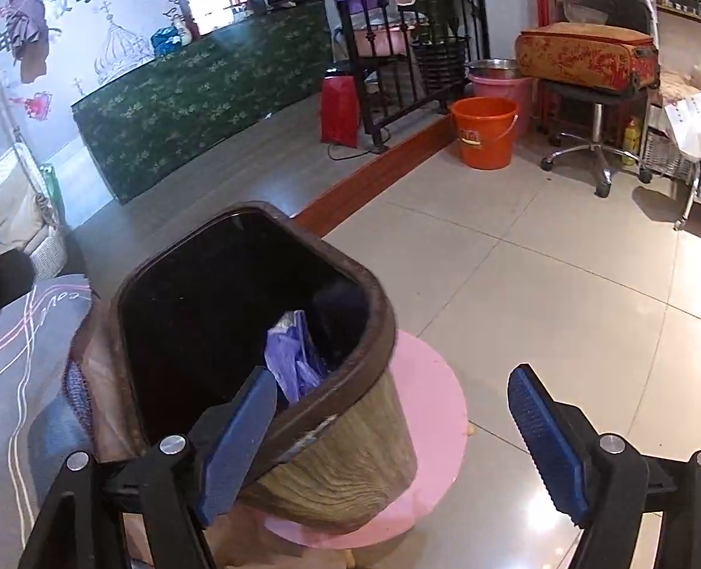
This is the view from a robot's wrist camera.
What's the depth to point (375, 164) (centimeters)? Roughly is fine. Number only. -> 139
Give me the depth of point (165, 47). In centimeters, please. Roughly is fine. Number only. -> 182
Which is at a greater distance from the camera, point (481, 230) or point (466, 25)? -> point (466, 25)
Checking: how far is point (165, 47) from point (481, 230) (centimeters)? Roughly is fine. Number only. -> 229
